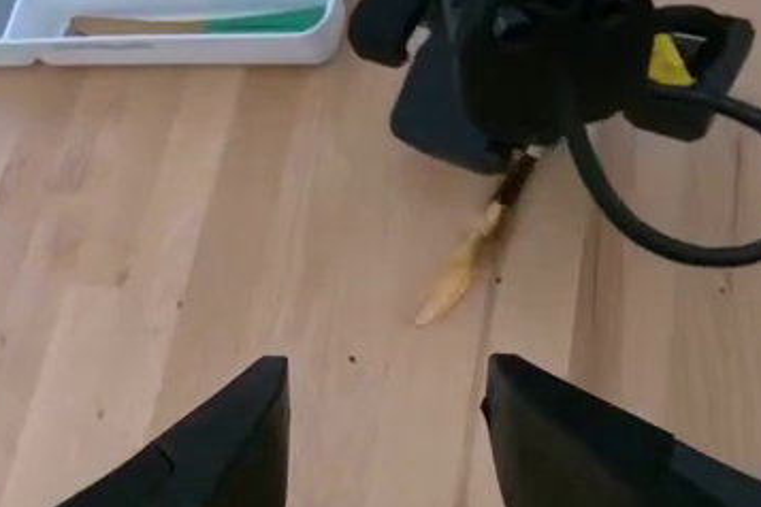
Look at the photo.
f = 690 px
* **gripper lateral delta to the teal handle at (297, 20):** 2.6 centimeters left
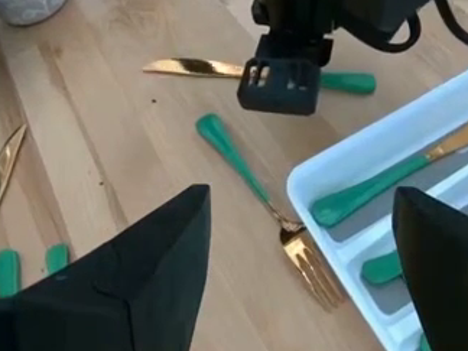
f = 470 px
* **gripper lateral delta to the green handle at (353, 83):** 7.4 centimeters right
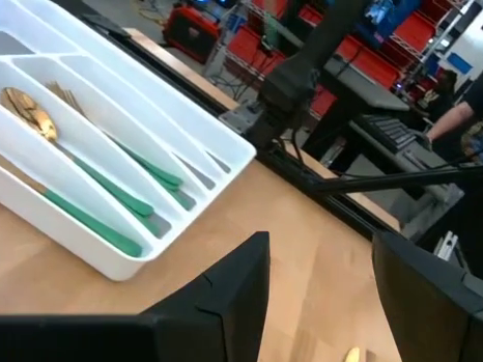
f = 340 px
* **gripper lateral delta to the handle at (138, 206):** 16.7 centimeters left
